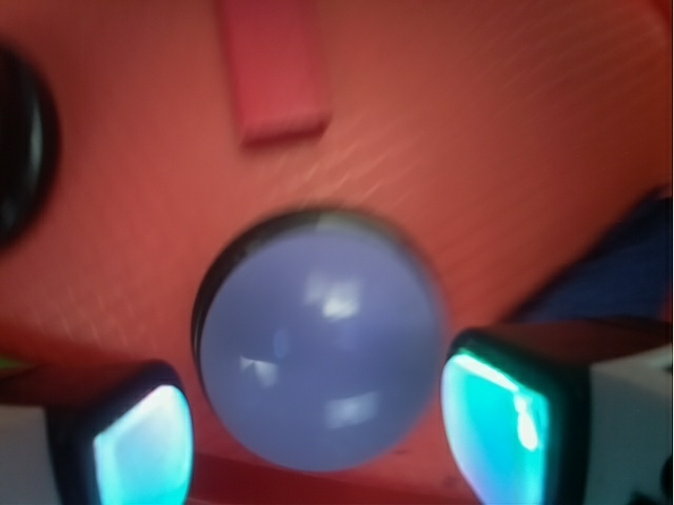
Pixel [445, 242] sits 127 mm from the camera.
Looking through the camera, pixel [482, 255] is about 129 mm away.
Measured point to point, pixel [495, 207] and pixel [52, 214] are 160 mm apart.
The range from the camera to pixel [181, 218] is 119 mm.
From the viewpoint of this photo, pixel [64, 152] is 114 mm away.
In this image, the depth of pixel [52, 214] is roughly 115 mm.
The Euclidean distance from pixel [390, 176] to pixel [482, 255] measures 46 mm.
